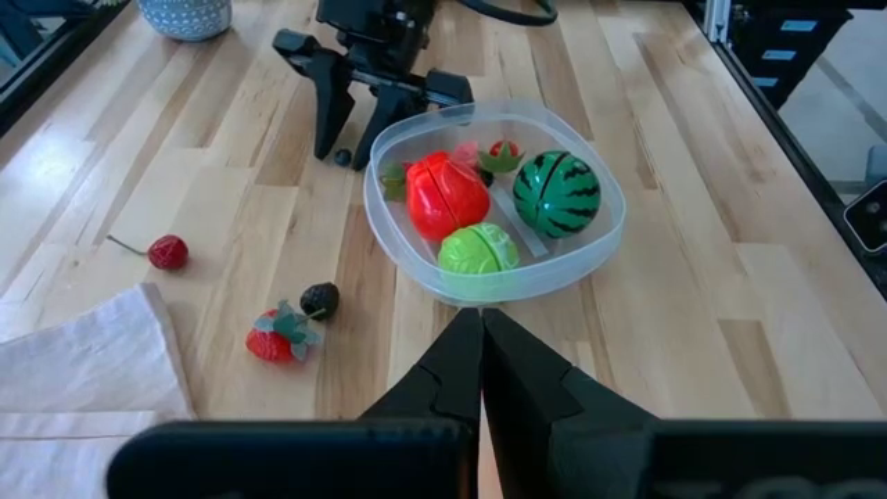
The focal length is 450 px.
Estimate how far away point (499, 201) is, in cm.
36.9
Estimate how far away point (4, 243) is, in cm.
33.0
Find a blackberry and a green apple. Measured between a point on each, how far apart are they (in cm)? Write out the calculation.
Blackberry: at (320, 298), depth ≈ 29.4 cm
Green apple: at (478, 248), depth ≈ 28.6 cm
Offset in the image plane ≈ 10.8 cm
Depth offset = 29.4 - 28.6 = 0.8 cm
Distance = √(offset in the image plane² + depth offset²) = √(10.8² + 0.8²) = 10.8 cm
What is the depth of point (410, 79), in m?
0.369
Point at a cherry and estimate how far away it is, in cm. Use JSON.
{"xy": [168, 251], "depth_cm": 31.3}
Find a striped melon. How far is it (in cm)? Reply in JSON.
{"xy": [557, 193], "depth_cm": 30.1}
